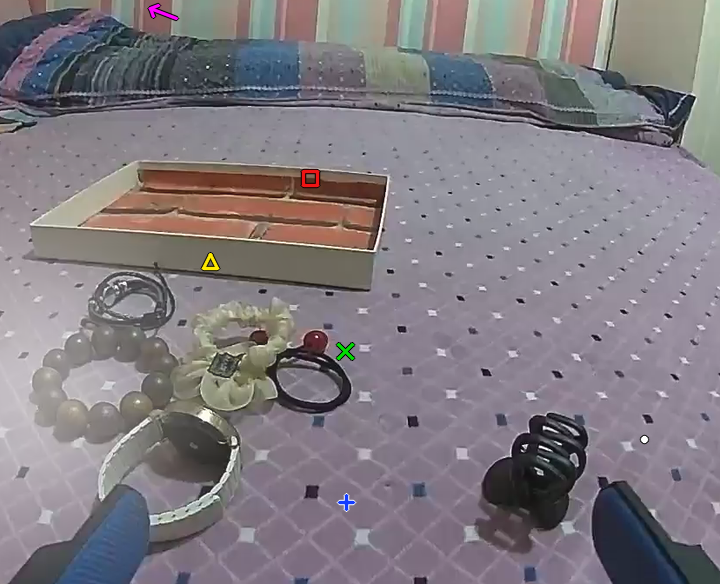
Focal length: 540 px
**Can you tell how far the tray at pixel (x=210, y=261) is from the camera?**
45.1 cm.

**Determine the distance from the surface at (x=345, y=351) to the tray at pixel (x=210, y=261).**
16.3 cm.

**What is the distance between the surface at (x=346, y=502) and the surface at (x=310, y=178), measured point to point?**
47.4 cm.

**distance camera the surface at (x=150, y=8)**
170.1 cm.

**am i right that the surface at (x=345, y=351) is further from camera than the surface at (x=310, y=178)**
Nope.

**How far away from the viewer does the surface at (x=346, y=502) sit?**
25.0 cm.

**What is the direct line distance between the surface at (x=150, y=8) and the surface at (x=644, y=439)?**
206.0 cm.

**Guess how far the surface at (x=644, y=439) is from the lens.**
29.8 cm.

